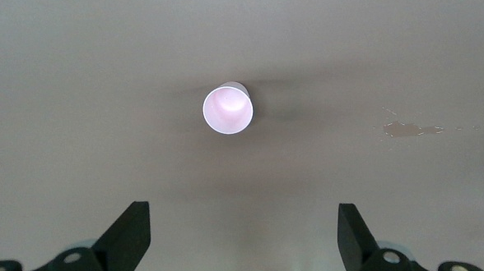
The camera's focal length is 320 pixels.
Input: Would the hand remain short of the cup following a 0.5 metres forward move along its axis? Answer yes or no.
Output: No.
Input: Which way should the end effector shift to line up with the cup, left or right?
Output: Hmm, left.
